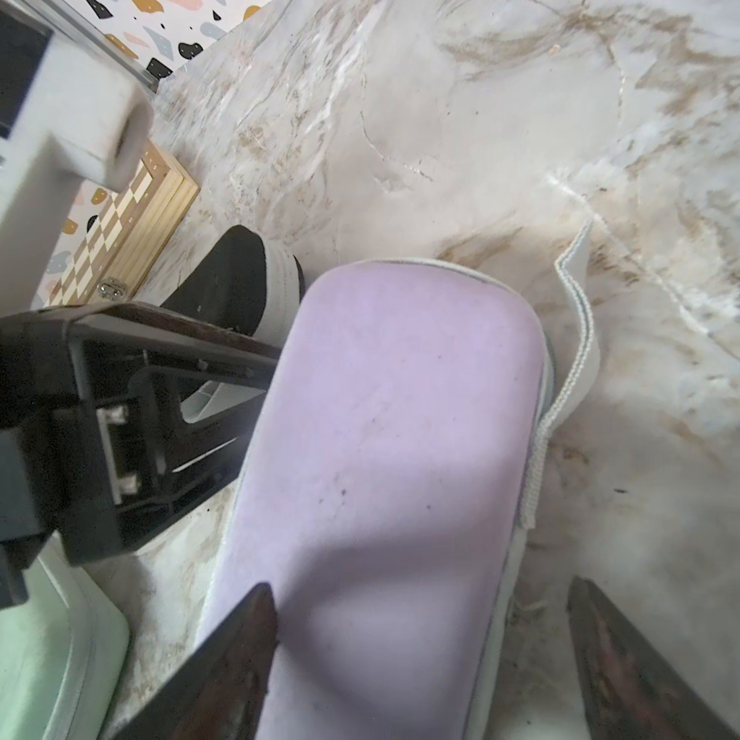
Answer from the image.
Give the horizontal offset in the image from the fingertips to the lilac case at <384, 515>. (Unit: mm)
10 millimeters left.
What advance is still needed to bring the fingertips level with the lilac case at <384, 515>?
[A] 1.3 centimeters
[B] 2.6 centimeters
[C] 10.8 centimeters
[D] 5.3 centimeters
A
